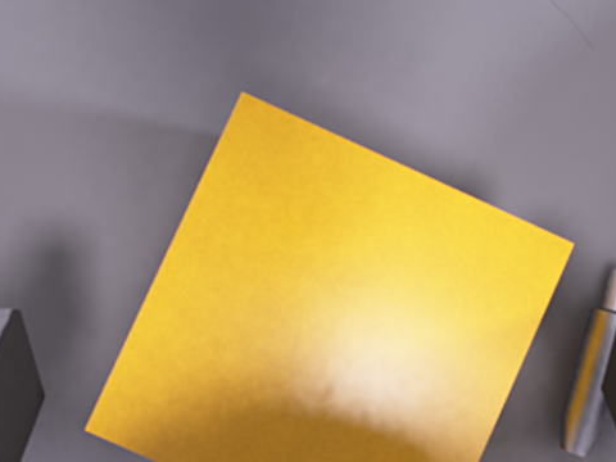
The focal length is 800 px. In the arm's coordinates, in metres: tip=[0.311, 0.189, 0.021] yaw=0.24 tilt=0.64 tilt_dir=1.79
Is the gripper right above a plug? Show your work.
Plug: pixel (590, 367)
Going straight down, the gripper lands at: (320, 322)
Offset right in the picture ≈ 0.063 m
Offset up in the picture ≈ -0.010 m
Picture right, in the arm's axes = (cos(yaw), sin(yaw)) = (cos(0.24), sin(0.24)) = (0.971, 0.238)
Picture up, in the arm's axes = (-sin(yaw), cos(yaw)) = (-0.238, 0.971)
Move = offset right × picture right + offset up × picture up = 0.063 × (0.971, 0.238) + (-0.010) × (-0.238, 0.971) = (0.064, 0.005) m
Goal = tip + move = (0.311, 0.189) + (0.064, 0.005) = (0.375, 0.194) m
Distance to move = √(0.064² + 0.005²) = 0.064 m
Lined up (within 0.02 m)? 0.064 ≥ 0.02, so no
